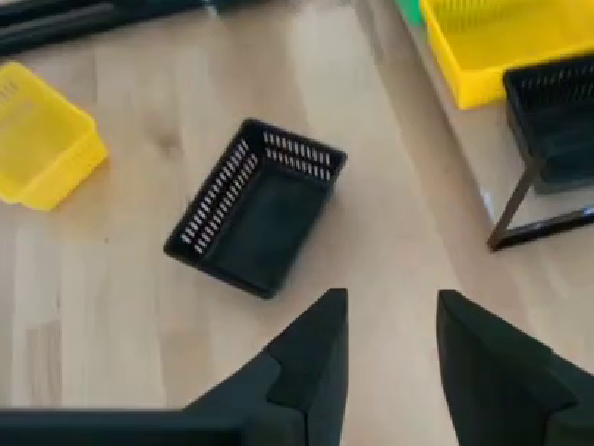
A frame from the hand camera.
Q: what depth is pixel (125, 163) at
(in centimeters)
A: Approximately 56.0 cm.
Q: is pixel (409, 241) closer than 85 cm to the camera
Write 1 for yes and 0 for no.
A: 1
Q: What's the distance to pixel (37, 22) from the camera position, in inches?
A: Approximately 26.2 in.
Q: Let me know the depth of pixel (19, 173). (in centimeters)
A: Approximately 57.1 cm.
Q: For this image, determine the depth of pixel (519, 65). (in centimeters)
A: Approximately 39.0 cm.
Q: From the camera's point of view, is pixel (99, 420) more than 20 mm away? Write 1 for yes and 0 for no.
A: 1
